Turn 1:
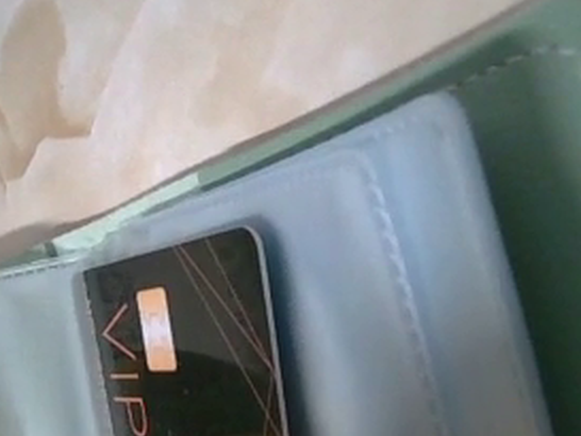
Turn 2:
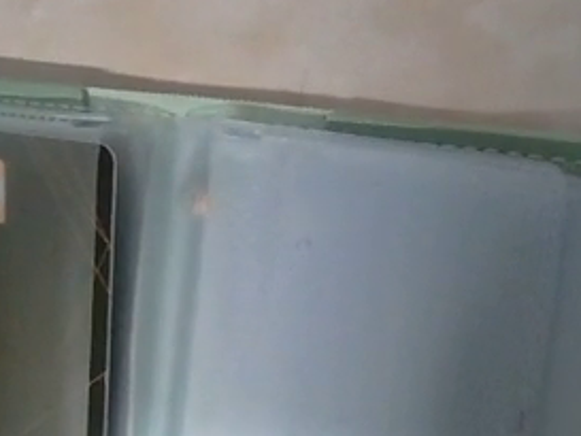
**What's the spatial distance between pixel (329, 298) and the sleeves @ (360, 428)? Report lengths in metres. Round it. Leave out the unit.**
0.02

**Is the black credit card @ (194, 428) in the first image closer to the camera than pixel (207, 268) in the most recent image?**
yep

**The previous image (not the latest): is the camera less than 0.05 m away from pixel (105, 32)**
nope

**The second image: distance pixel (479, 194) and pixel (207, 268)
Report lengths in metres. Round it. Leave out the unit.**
0.05

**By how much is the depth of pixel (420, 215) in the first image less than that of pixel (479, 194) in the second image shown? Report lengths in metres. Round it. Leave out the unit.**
0.04

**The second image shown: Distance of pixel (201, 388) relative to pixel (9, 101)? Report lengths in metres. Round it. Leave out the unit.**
0.06

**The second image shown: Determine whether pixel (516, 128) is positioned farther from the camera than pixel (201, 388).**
nope

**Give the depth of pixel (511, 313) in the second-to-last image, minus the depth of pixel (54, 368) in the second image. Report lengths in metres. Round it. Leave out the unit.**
-0.08

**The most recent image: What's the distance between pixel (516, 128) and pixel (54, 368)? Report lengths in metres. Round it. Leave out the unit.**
0.09

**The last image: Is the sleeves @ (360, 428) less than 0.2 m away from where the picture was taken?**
yep

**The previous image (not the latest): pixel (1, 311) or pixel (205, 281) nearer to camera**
pixel (205, 281)

